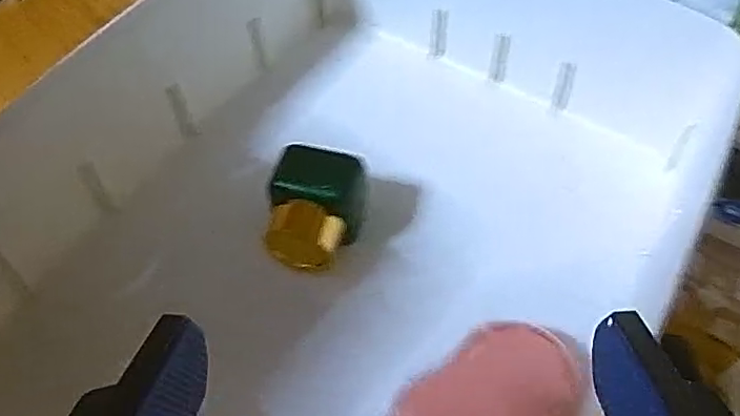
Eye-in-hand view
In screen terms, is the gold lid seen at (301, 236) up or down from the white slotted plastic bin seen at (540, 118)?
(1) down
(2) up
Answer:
1
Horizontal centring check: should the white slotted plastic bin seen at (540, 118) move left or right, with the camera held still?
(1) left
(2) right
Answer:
1
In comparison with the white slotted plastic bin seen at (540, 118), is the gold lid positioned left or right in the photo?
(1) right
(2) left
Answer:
2
